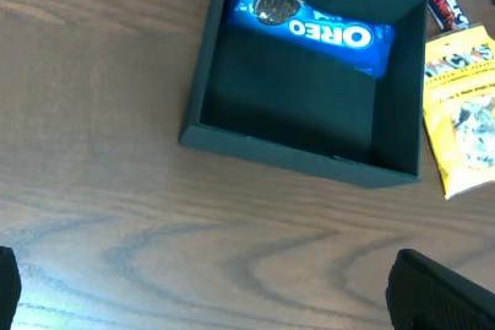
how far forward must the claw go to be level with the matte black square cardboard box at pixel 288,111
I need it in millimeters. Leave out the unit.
303

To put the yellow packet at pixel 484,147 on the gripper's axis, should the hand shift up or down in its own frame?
down

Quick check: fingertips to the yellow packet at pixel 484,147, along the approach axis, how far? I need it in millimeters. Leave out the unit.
282

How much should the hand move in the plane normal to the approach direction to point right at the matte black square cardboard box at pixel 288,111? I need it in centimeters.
9.1 right, 9.2 down

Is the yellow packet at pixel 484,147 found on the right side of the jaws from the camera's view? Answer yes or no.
yes

